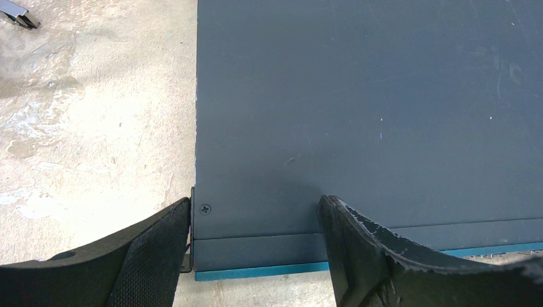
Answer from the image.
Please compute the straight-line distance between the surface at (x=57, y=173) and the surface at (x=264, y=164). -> approximately 12.5 centimetres
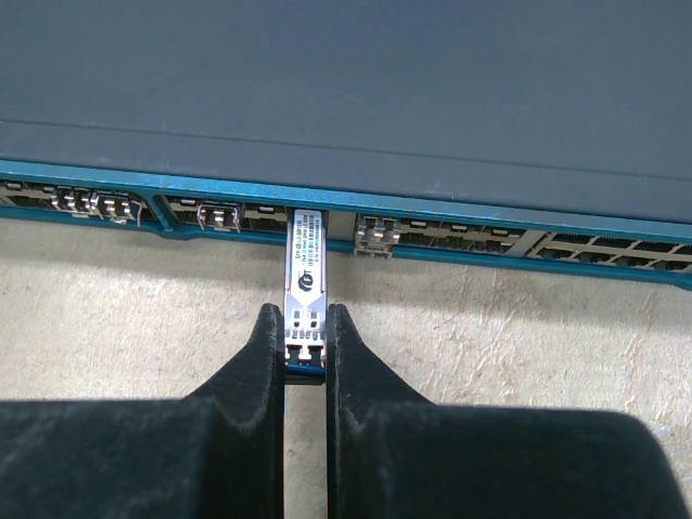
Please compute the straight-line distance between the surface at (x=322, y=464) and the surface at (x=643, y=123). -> approximately 16.2 centimetres
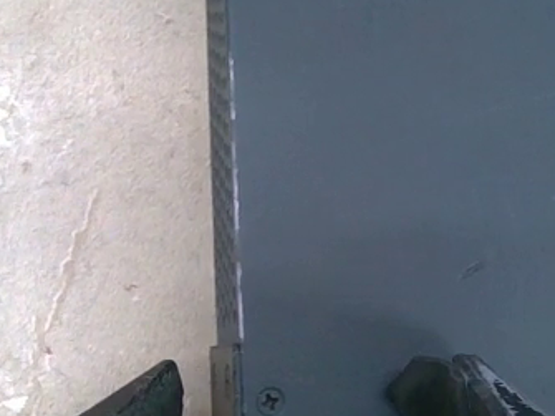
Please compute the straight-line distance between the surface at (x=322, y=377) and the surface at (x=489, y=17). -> approximately 9.3 centimetres
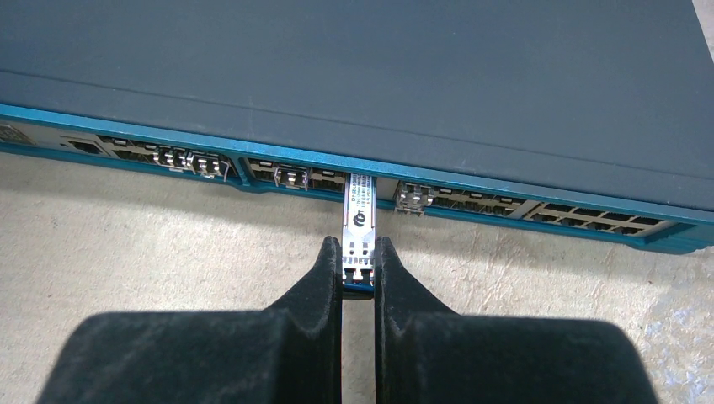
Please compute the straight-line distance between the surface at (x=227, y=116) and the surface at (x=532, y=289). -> approximately 16.3 centimetres
